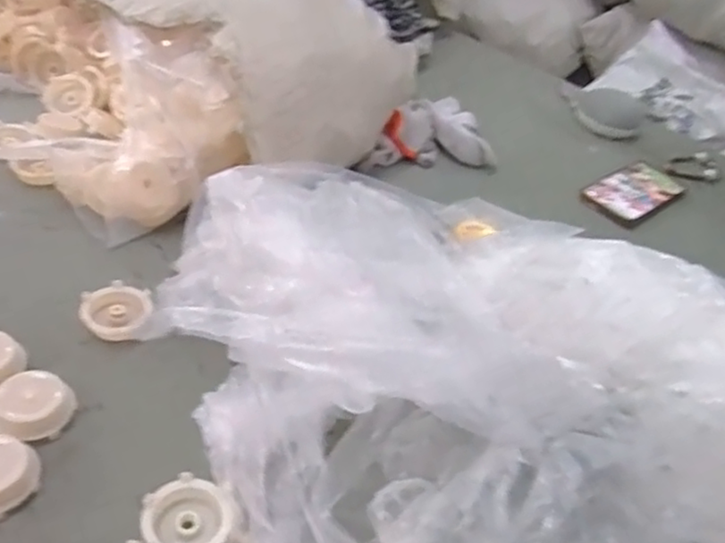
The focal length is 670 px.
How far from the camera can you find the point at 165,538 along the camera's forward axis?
0.414m

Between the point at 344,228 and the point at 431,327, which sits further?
the point at 344,228

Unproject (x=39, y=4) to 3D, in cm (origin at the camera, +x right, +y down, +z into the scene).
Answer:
(-39.3, -32.6, 81.0)

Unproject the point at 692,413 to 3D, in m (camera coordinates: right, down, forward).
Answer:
(0.238, 0.103, 0.480)

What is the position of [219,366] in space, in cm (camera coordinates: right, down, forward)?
(-11.6, 7.7, 53.8)

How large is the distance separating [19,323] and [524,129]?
77.2 cm

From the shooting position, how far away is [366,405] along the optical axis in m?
0.416

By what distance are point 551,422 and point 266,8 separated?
53.9 centimetres

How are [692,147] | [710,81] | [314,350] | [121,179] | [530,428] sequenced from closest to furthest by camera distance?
[314,350] < [530,428] < [121,179] < [692,147] < [710,81]

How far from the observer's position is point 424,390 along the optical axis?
16.28 inches

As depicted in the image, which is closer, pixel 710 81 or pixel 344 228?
pixel 344 228

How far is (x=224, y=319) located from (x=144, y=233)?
0.887ft

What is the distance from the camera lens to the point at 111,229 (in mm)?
628

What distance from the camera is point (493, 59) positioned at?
3.560 feet

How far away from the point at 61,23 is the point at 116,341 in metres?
0.481

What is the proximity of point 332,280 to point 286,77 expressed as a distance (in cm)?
31.2

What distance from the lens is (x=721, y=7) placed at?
2.467 metres

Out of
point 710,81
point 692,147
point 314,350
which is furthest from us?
point 710,81

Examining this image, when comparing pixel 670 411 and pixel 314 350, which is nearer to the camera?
pixel 314 350

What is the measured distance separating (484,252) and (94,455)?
0.339 meters

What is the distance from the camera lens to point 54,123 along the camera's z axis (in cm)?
71.7

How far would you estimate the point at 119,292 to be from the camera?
55.8 centimetres

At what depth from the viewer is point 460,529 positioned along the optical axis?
1.236 feet
